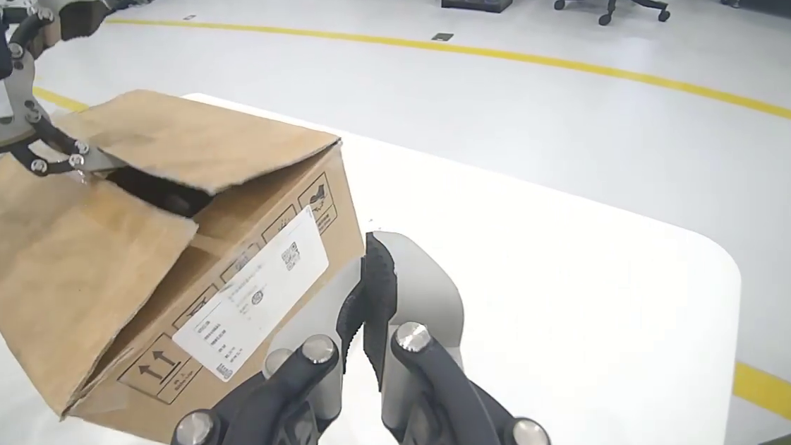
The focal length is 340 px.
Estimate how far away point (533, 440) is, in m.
0.07
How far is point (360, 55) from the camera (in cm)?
210.7
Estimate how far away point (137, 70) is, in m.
2.52
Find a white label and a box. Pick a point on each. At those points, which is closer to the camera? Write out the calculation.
White label: pixel (236, 320), depth ≈ 24.1 cm
Box: pixel (89, 279), depth ≈ 20.1 cm
Depths: 20.1 < 24.1
Closer: box
